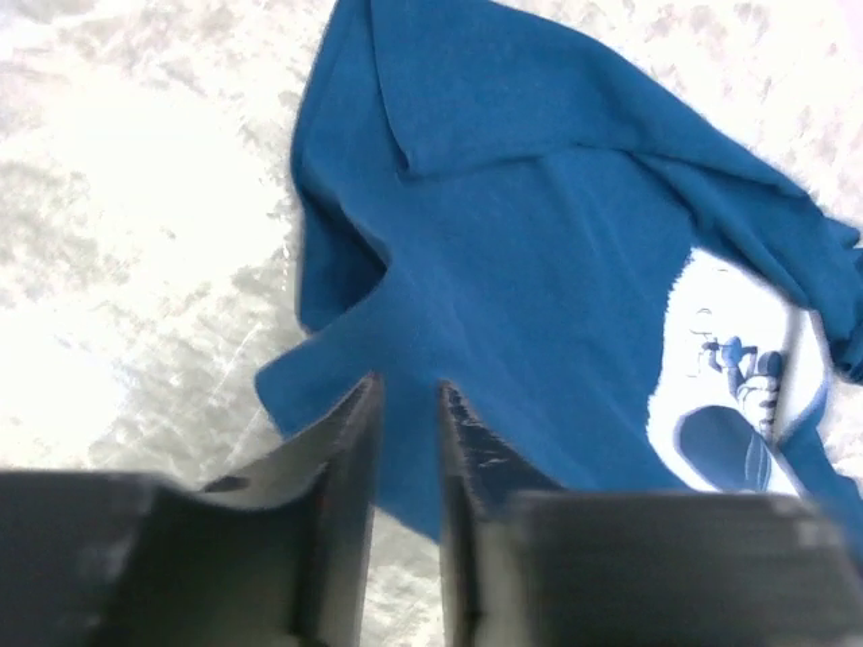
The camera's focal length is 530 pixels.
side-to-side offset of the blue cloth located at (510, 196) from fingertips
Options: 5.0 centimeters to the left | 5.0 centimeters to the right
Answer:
5.0 centimeters to the right
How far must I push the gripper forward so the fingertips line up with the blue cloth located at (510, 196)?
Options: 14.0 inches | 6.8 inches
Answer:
6.8 inches
